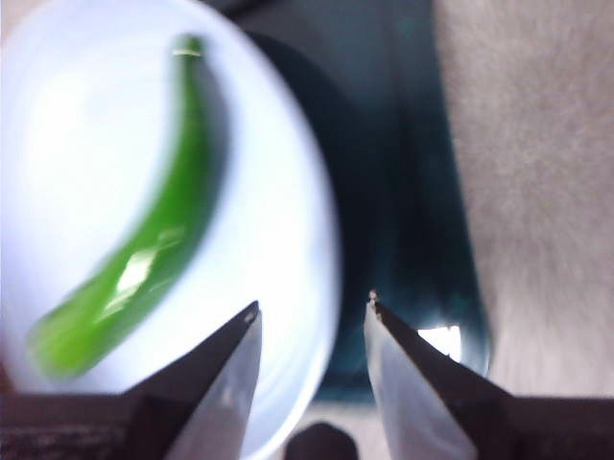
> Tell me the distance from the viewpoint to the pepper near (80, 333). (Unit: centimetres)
approximately 18.6cm
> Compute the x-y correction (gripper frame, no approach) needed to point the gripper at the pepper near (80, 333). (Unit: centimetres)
left 10.0cm, down 3.7cm
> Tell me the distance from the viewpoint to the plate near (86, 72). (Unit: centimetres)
approximately 20.1cm
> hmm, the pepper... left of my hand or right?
left
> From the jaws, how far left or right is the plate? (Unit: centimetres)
left 10.5cm
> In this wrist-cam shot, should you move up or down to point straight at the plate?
up
